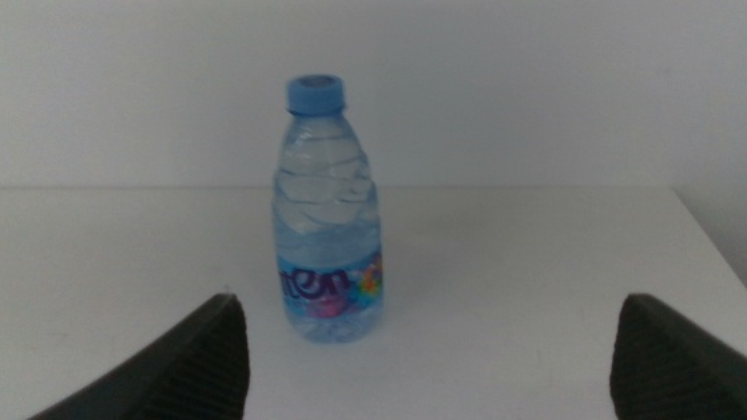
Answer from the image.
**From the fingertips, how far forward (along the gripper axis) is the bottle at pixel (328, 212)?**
216 mm

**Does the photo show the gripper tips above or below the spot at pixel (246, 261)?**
Below

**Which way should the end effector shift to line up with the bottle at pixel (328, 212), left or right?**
Left

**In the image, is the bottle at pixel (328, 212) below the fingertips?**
No

